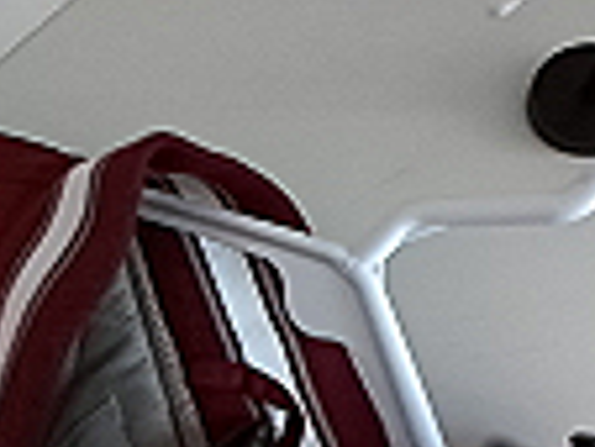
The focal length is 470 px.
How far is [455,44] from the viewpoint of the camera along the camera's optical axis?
0.201 meters

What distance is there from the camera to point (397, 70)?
205 mm

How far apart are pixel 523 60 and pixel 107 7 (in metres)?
0.225

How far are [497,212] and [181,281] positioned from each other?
11.5cm

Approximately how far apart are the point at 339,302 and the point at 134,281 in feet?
0.250

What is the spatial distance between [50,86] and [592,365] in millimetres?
289

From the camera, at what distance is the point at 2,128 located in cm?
27.1

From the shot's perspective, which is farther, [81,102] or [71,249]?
[81,102]

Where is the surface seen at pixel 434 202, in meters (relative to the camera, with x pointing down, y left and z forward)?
(-0.008, -0.053, 0.178)

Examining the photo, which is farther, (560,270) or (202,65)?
(202,65)

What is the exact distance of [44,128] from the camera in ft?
0.856

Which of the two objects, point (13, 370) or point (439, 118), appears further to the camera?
point (439, 118)

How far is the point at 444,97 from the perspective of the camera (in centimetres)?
19.4

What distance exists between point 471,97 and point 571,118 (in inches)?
1.54

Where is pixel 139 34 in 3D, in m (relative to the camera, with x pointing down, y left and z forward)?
(-0.101, 0.083, 0.264)

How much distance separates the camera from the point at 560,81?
0.573ft

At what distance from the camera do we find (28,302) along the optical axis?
12.9cm

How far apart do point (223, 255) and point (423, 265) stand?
73 millimetres

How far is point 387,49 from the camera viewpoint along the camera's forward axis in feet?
0.690

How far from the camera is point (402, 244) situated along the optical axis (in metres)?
0.177

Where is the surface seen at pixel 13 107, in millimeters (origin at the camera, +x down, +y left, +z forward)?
(-63, 155, 275)

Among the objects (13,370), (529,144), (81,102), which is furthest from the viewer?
(81,102)

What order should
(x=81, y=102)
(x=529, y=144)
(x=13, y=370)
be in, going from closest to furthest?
(x=13, y=370), (x=529, y=144), (x=81, y=102)
